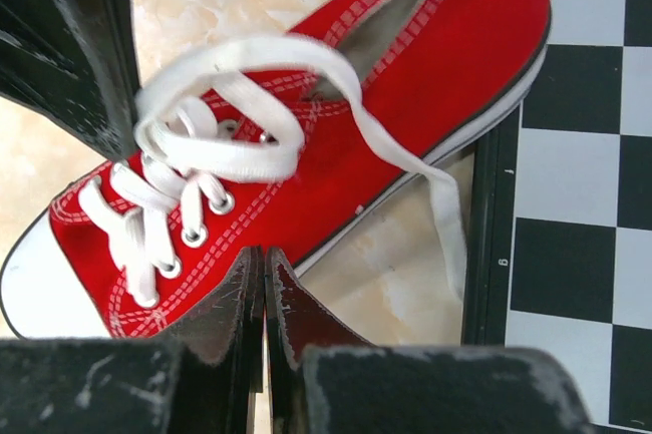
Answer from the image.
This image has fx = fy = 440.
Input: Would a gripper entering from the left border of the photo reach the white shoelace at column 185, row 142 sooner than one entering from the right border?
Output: Yes
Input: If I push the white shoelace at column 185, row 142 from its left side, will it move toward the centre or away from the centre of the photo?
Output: Toward the centre
